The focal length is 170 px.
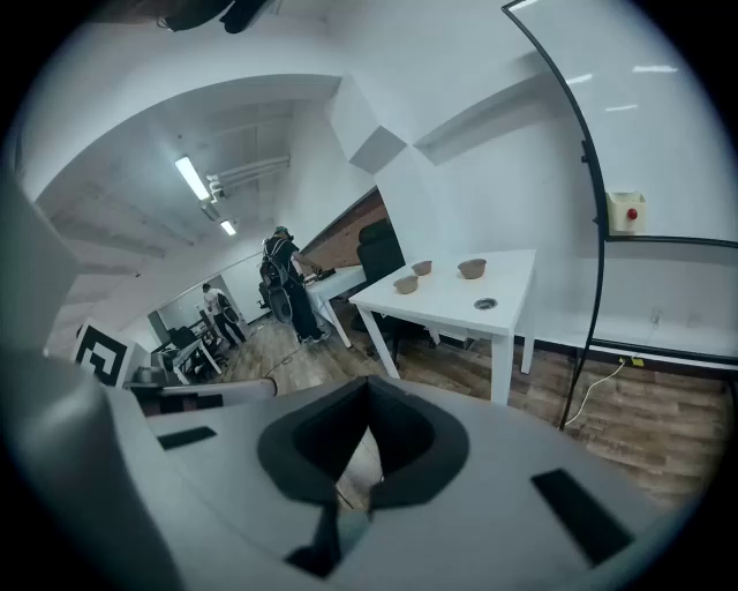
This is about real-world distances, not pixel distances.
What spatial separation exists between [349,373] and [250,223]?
5444 mm

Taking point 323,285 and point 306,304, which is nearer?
point 323,285

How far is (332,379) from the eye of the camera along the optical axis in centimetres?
155.8

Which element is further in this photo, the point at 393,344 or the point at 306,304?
the point at 306,304

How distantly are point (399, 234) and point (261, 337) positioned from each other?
3890 mm

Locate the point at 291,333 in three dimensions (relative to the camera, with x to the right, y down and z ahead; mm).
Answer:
(-1490, 780, 3142)

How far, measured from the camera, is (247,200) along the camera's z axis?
328.4cm

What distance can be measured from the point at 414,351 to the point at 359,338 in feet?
2.541

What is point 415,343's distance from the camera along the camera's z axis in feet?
5.176

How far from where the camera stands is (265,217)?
4672 mm

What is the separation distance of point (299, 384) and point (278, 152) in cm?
346.3

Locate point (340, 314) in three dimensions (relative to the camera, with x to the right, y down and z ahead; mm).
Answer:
(-471, 373, 2898)

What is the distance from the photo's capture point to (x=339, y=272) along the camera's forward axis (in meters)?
2.259

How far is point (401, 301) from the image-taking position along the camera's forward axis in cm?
70.3

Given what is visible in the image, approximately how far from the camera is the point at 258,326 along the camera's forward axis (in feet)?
15.200

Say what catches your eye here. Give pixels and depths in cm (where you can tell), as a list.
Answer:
- black chair (379, 248): 157.5 cm
- black stand (601, 232)

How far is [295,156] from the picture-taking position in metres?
2.055

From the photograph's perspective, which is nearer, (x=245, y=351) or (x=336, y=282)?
(x=336, y=282)
